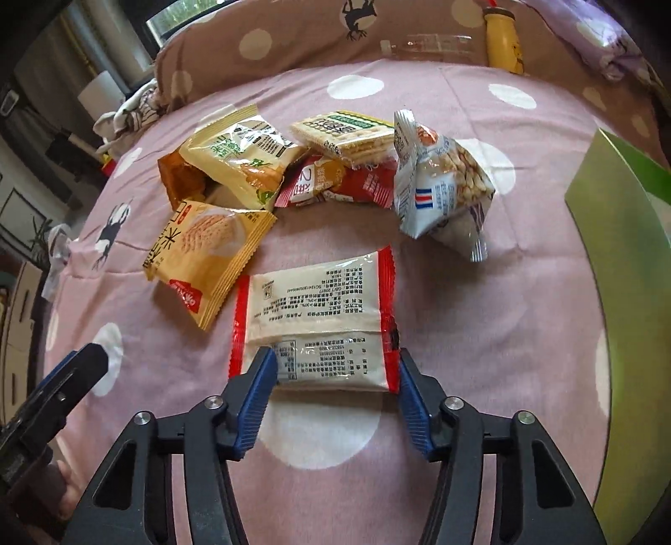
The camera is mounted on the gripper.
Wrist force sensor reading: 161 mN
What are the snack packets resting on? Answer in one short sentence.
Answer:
They are resting on a pink cloth with white spots.
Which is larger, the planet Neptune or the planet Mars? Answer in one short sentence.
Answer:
Neptune is much larger than Mars.
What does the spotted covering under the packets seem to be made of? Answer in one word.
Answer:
Fabric
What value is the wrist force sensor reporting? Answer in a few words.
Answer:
161 mN
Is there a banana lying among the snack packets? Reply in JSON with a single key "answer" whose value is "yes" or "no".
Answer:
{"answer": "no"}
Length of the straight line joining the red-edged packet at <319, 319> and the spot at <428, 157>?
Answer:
9.3 centimetres
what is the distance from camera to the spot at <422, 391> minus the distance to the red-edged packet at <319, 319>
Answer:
-3.6 centimetres
